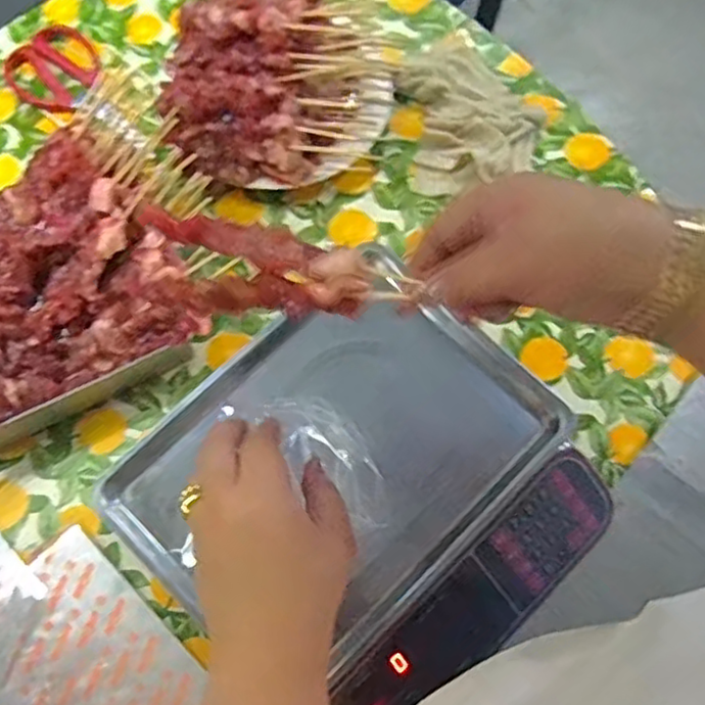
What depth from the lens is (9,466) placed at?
0.623 meters

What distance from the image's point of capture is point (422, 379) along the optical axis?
561 millimetres

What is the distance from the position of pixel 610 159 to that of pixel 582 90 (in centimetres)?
137.6

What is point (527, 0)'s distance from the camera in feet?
6.663

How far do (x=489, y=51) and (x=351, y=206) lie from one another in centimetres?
25.5

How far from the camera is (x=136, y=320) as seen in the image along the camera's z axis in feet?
2.042

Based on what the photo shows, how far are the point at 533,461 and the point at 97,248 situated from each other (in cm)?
41.7

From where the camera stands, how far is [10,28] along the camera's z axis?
2.753 feet

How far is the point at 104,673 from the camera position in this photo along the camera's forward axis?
53.9 cm

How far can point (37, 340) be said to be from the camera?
0.628 m

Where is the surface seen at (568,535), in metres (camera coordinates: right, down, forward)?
(0.183, 0.159, 0.572)

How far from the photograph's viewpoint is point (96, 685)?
1.754 feet

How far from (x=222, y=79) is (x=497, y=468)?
44.7cm

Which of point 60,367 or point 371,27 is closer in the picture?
point 60,367

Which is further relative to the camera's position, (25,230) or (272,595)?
(25,230)

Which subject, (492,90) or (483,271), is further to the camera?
(492,90)

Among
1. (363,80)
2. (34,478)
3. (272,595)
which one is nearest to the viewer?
(272,595)

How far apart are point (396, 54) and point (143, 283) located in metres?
0.405

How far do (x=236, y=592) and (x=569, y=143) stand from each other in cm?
65.3

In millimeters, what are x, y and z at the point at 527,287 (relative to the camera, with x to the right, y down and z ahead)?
(84, -28, 345)

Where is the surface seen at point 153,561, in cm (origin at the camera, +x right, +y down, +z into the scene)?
(-15.3, 16.1, 49.6)

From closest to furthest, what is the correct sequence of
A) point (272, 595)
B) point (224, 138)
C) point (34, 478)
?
1. point (272, 595)
2. point (34, 478)
3. point (224, 138)

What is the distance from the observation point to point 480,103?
2.630 ft
